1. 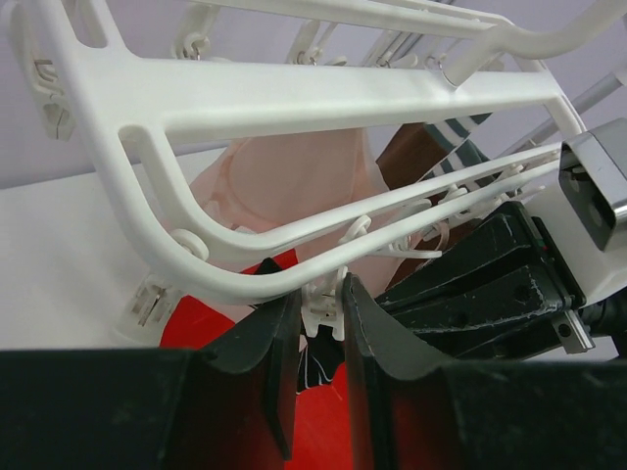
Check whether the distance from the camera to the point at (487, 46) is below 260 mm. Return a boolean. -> true
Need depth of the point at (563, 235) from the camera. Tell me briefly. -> Depth: 184 mm.
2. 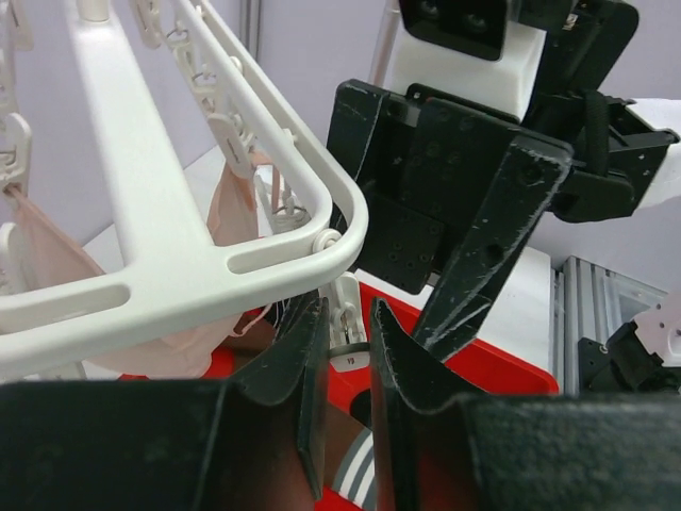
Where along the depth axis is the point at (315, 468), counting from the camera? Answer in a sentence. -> It's 79 mm away.
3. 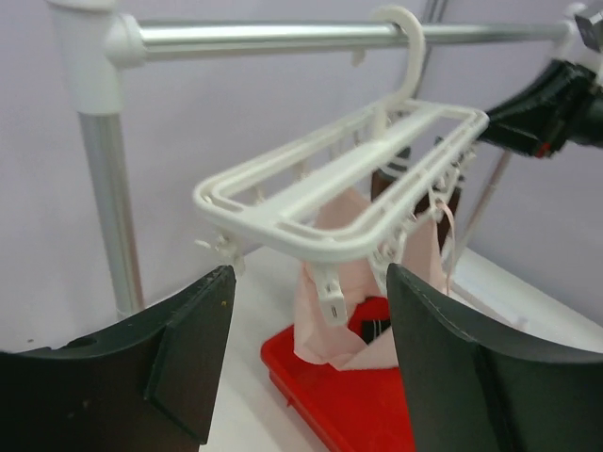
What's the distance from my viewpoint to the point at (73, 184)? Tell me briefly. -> Around 451 mm.
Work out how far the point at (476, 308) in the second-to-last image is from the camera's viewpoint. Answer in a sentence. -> It's about 191 mm away.
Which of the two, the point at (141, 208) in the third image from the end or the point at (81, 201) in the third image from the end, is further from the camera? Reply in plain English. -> Probably the point at (81, 201) in the third image from the end.
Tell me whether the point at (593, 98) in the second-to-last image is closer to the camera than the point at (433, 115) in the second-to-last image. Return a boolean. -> false
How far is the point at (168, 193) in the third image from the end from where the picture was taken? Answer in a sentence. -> The point at (168, 193) in the third image from the end sits about 94 mm away.
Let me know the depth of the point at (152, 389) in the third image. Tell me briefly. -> Roughly 75 mm from the viewpoint.
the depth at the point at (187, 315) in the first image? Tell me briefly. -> Around 424 mm.
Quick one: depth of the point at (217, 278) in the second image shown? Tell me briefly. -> 119 mm, roughly.
